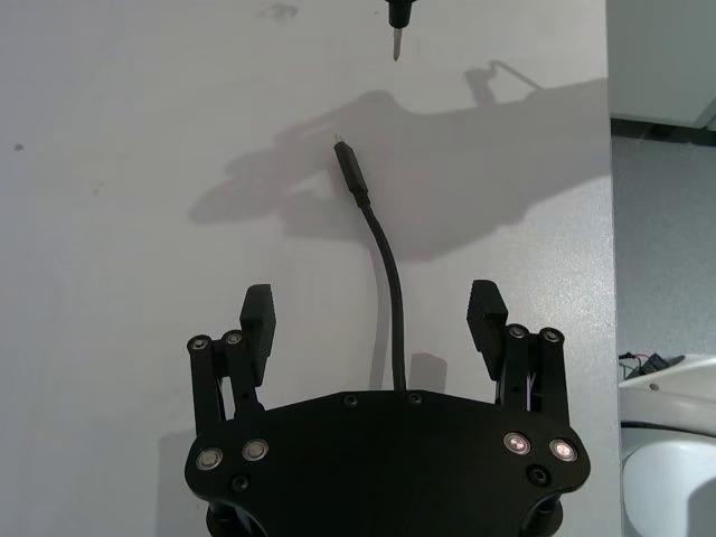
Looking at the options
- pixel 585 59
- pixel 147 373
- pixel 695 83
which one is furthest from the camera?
pixel 695 83

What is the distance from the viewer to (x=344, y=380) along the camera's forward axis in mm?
193

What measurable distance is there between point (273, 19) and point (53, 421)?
9.95 inches

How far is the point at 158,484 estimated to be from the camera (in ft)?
0.565

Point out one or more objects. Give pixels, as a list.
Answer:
- data cable [385,242]

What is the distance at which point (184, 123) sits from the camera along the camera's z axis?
0.246 meters

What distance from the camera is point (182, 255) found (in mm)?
215

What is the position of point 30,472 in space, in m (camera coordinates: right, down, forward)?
(-0.133, 0.085, 0.176)

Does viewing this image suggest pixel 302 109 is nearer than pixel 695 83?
Yes

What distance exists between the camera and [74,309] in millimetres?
206

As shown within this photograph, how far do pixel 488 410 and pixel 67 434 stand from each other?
0.176 metres

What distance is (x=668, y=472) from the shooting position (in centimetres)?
68.8

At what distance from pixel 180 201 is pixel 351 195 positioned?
3.47 inches

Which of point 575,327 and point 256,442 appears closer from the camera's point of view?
point 256,442

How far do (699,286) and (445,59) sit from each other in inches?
62.14

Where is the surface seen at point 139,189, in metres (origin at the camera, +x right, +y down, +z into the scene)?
(-0.115, -0.038, 0.229)

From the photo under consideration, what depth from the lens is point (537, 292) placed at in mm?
207

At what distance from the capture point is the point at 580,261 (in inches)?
8.39
